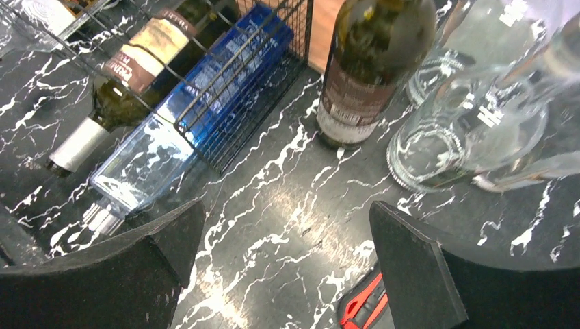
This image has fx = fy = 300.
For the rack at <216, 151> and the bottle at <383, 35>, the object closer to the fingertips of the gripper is the bottle.
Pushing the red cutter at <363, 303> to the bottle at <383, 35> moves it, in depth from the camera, closer
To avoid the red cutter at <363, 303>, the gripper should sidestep left.
